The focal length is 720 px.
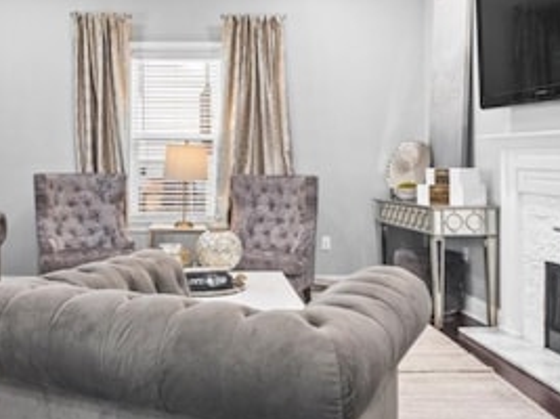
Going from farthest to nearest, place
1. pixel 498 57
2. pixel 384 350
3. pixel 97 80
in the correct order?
1. pixel 97 80
2. pixel 498 57
3. pixel 384 350

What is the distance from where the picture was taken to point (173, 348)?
4.90 feet

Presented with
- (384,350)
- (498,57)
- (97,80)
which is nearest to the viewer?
(384,350)

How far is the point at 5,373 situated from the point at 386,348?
0.90 m

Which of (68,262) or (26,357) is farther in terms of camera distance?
(68,262)

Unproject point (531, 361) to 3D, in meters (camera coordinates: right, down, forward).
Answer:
(1.34, 0.81, 4.08)

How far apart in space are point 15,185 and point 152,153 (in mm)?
1163

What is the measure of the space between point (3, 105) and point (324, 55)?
2.72 meters

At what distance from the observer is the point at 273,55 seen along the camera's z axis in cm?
591

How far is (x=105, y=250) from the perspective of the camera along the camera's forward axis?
523cm

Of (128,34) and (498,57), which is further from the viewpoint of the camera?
(128,34)

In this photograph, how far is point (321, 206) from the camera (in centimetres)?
612

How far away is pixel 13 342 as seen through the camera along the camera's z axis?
5.41 feet

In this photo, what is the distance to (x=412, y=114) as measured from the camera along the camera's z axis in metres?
6.16

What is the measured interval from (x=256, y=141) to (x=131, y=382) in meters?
4.47

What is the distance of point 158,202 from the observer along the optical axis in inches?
238

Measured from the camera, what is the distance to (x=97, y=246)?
5.29 meters

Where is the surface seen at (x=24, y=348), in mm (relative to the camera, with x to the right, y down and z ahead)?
(-594, 323, 1640)

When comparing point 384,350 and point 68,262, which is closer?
point 384,350

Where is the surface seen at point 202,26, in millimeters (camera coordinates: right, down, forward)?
(-659, -1545, 5959)

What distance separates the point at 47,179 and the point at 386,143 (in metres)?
2.80

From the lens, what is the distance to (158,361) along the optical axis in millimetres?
1505

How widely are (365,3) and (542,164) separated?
2467 millimetres
